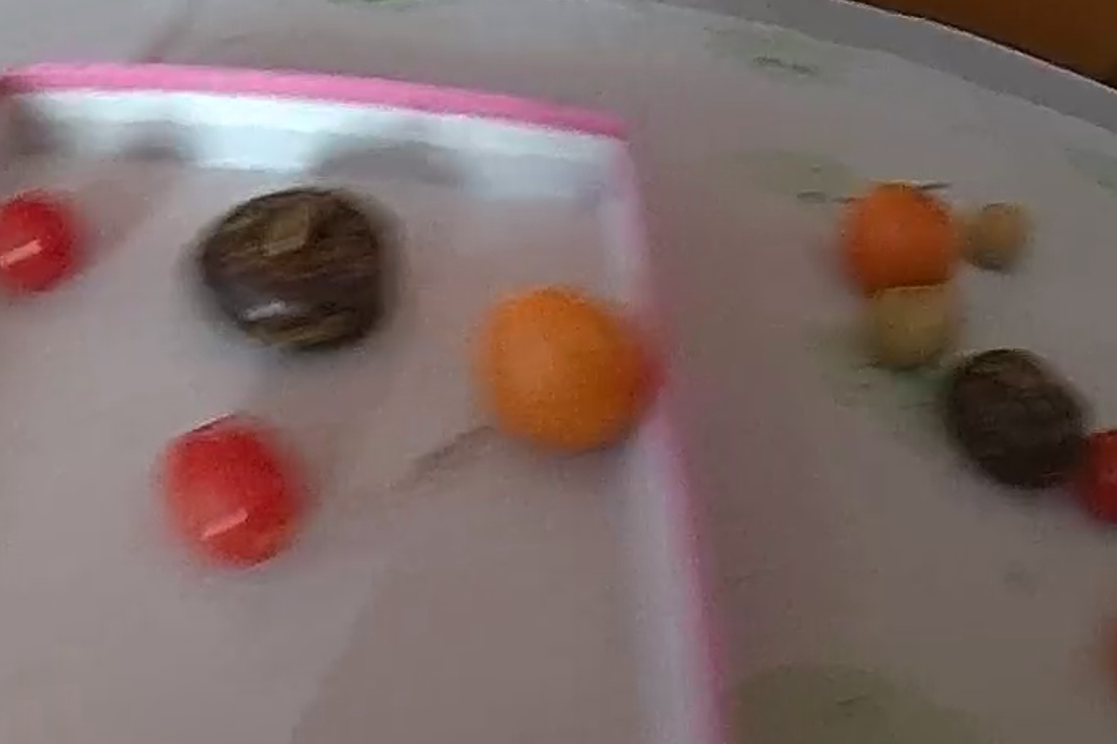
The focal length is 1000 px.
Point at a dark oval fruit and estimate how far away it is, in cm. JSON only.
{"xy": [1012, 417], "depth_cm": 24.6}
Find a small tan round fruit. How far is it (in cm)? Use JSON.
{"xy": [905, 321], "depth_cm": 26.4}
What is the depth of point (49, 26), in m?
0.324
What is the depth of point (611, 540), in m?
0.217
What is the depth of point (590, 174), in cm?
28.0
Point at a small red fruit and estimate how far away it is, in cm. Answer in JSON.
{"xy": [229, 482], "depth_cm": 18.2}
